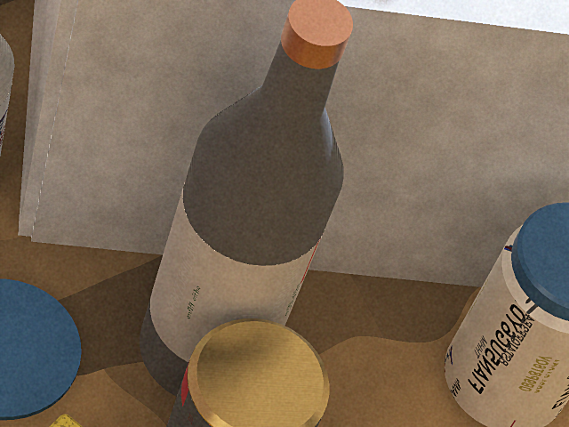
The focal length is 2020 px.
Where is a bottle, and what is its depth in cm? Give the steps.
Position in the image: (252, 198)
Endpoints: (187, 177), (327, 219)
Size in the image = √((327 − 187)² + (219 − 177)²) = 146 px
Real size ≈ 7.4 cm
Depth = focal length × real size / size in the image = 2020 × 7.4 / 146 = 102.4 cm
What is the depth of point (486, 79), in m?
1.05
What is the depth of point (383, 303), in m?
1.20
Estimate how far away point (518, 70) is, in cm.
104.5
